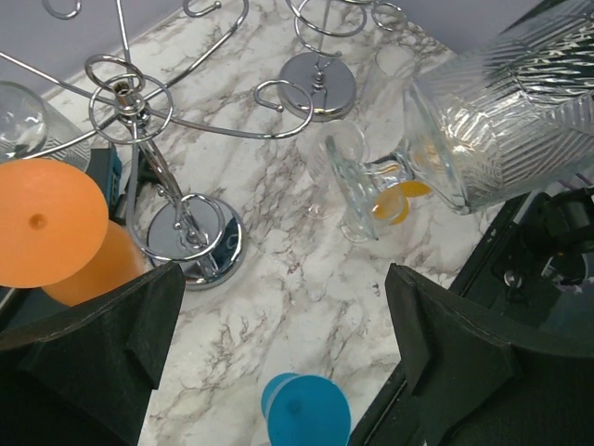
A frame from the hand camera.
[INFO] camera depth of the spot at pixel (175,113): 62.7 cm
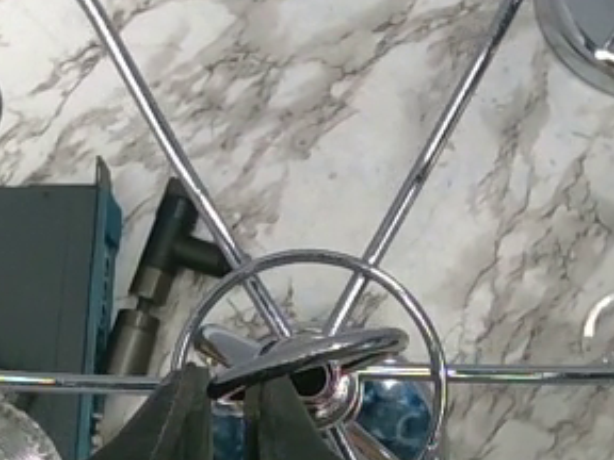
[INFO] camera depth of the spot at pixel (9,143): 53.6 cm
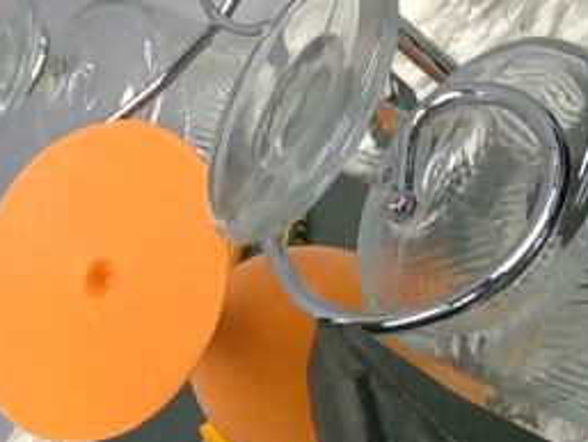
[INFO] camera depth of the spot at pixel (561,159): 16.1 cm
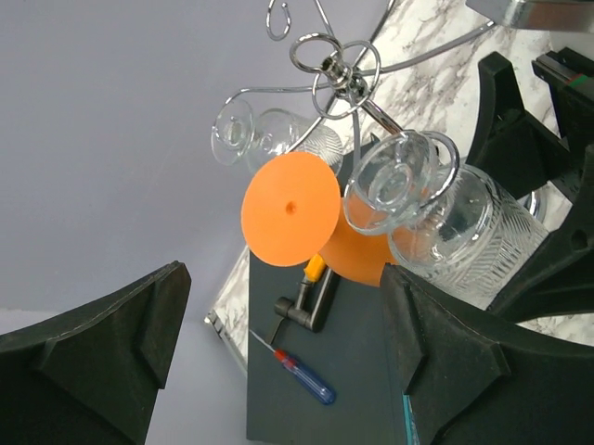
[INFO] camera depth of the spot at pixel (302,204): 22.9 cm
